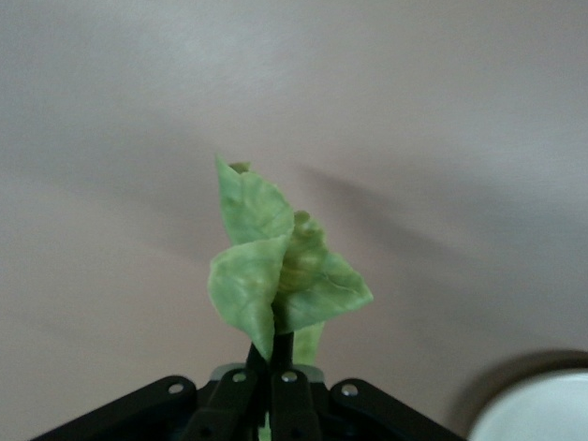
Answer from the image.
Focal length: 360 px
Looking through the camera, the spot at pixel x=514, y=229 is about 11.8 inches away.
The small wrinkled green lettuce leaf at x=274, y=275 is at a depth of 5.1 inches.
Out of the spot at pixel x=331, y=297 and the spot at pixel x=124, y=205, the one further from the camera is the spot at pixel x=124, y=205.
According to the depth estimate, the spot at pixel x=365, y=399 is 4.1 inches from the camera.
